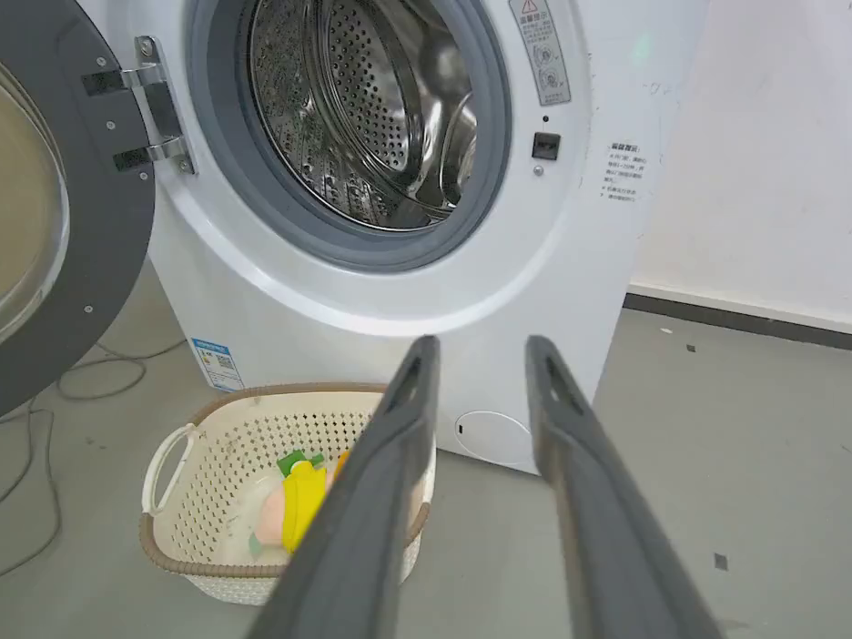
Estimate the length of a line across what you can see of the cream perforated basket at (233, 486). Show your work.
Real size ≈ 24.6 cm
Endpoints: (183, 575), (291, 385)
Apparent size = √((291 − 183)² + (575 − 385)²) = 219 px
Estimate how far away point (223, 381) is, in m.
0.73
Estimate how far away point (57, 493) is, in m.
0.63
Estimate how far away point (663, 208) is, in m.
0.88
